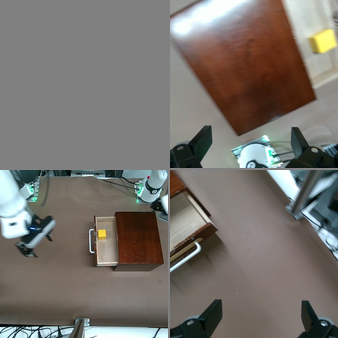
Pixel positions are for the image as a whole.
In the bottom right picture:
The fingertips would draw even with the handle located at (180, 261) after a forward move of 12 inches.
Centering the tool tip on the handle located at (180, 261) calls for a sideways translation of 12 inches to the left.
